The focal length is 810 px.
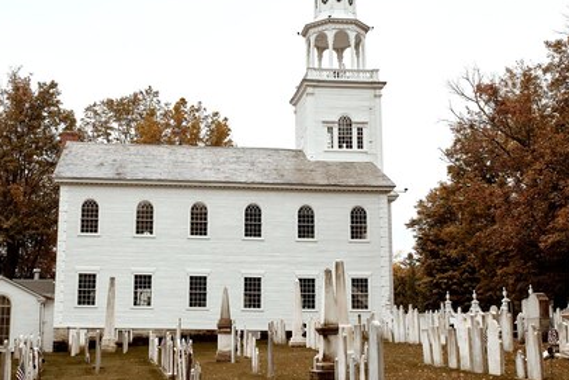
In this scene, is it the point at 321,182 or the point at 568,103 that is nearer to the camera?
the point at 568,103

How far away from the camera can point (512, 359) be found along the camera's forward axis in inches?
826

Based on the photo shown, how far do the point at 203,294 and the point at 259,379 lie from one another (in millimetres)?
17974

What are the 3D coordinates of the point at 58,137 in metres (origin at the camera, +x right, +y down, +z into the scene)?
(-13.33, -3.10, 47.19)

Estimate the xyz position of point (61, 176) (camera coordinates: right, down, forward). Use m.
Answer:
(-9.81, -0.58, 35.22)

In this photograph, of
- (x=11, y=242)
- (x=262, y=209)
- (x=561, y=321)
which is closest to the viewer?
(x=561, y=321)

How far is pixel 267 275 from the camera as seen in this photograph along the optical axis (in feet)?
121

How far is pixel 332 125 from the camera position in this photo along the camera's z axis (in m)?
41.1

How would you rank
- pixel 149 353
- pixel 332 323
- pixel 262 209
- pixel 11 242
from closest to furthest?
pixel 332 323
pixel 149 353
pixel 262 209
pixel 11 242

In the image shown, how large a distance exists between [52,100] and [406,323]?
88.7ft

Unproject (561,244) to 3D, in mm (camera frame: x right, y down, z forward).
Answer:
(10255, 1994, 31239)

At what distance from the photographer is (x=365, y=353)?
15067 millimetres

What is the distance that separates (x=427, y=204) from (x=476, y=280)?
18.9 ft

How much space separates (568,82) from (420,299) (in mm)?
20679

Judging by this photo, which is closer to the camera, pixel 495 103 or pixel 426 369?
pixel 426 369

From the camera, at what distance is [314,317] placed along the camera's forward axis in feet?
110

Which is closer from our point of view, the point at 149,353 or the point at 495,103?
the point at 149,353

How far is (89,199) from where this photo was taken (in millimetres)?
35809

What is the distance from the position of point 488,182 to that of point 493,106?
4975mm

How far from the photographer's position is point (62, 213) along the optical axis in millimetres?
35467

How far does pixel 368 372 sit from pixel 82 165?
24683 mm

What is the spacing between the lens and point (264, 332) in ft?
120

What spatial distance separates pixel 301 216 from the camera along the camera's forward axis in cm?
3775
